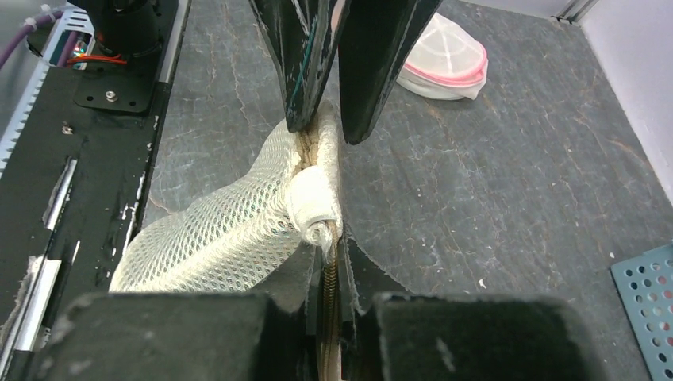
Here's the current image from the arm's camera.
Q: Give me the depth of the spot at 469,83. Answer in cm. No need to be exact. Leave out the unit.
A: 47
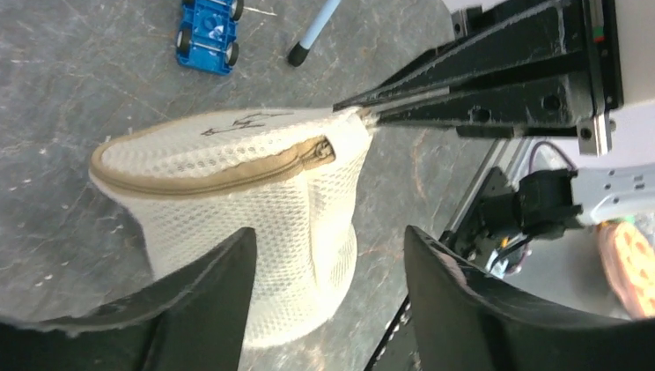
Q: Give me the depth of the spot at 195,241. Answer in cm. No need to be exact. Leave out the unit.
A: 19
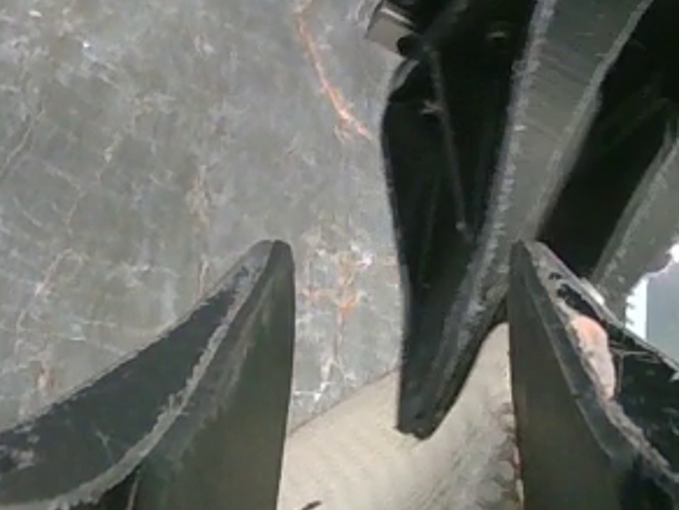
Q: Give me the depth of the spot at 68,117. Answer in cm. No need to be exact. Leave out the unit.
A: 41
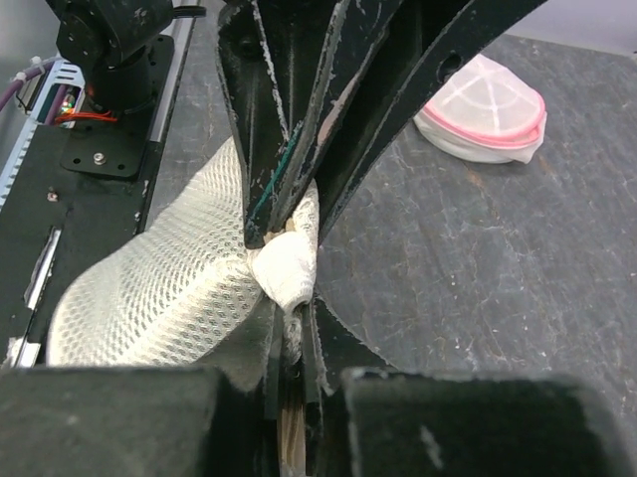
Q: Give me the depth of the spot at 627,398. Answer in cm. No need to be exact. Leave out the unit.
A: 40
